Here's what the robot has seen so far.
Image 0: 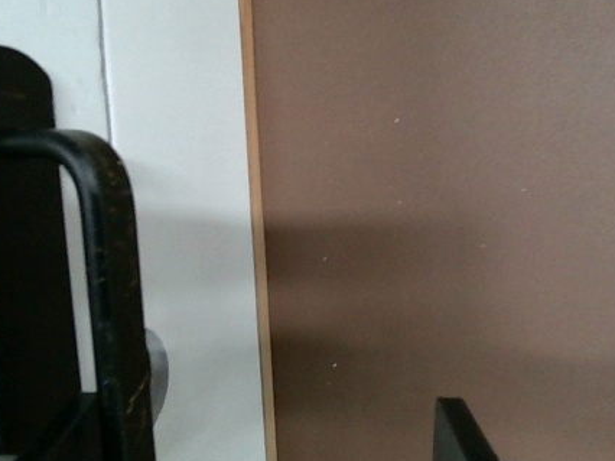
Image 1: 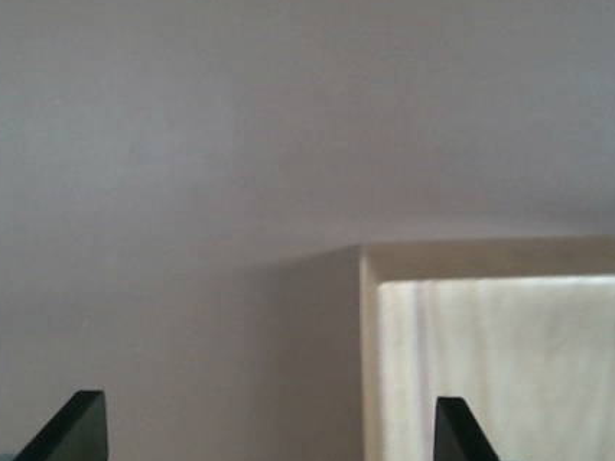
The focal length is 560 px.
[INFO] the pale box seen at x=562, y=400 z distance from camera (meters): 0.400
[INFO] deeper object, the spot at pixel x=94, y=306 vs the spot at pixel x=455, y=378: spot at pixel x=94, y=306
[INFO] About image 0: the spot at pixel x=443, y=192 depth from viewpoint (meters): 0.257
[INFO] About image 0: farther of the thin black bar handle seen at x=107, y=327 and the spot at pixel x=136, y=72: spot at pixel x=136, y=72
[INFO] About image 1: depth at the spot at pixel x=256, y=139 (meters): 0.595
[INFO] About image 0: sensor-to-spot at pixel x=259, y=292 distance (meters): 0.288
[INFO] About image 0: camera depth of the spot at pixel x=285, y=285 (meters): 0.292
